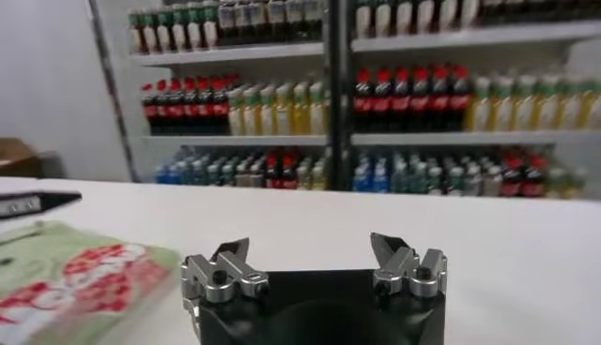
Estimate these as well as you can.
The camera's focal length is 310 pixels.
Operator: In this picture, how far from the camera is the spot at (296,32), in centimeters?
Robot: 124cm, roughly.
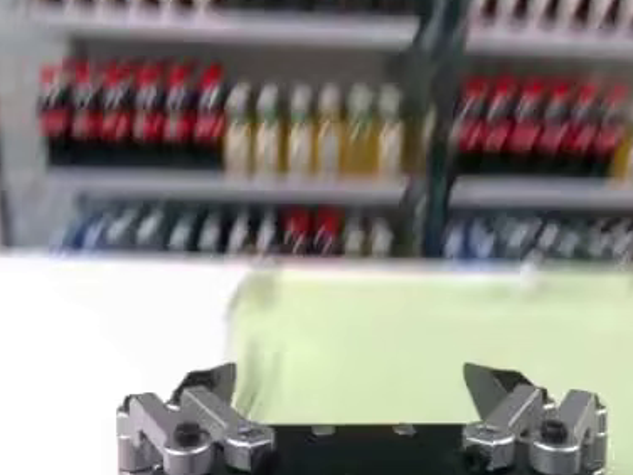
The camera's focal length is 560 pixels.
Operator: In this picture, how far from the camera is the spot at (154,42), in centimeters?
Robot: 126cm, roughly.
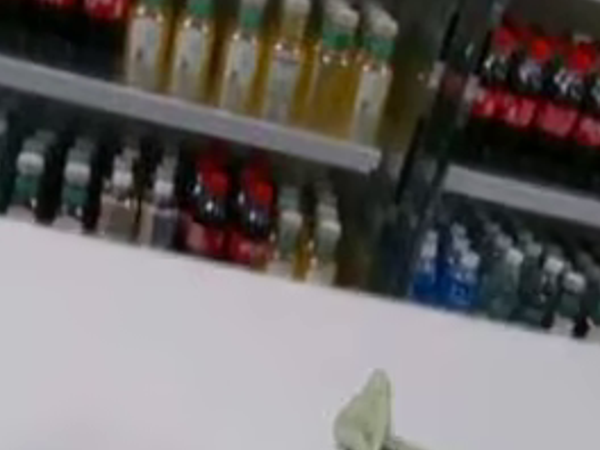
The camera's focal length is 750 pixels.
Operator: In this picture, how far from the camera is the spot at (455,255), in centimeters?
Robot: 138cm, roughly.
